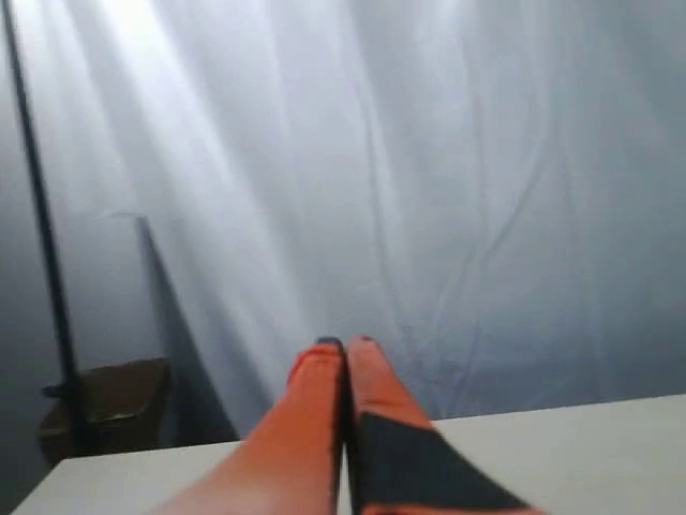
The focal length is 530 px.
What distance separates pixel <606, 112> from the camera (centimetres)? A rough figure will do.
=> 73cm
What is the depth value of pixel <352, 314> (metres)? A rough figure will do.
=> 0.85m
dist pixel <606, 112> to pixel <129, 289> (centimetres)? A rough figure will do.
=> 86cm
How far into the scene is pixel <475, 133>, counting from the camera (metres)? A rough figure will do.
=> 0.75m
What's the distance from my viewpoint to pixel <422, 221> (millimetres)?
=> 799mm
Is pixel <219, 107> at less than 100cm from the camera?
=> Yes
